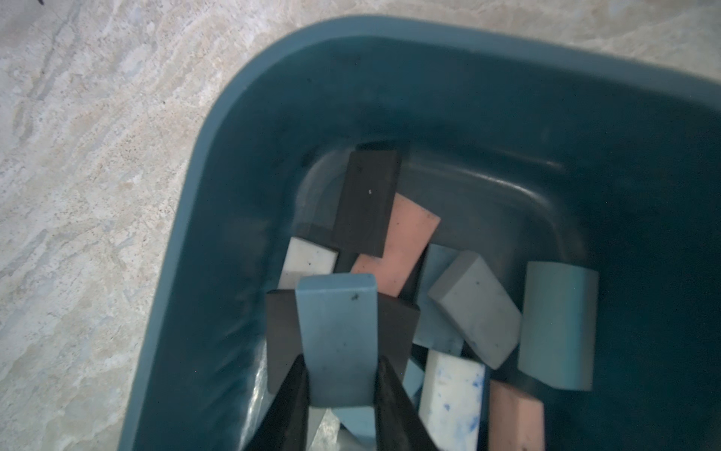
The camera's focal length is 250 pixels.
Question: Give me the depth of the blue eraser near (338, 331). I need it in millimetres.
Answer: Approximately 79 millimeters

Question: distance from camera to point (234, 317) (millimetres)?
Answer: Approximately 115 millimeters

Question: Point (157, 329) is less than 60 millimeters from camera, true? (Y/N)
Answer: N

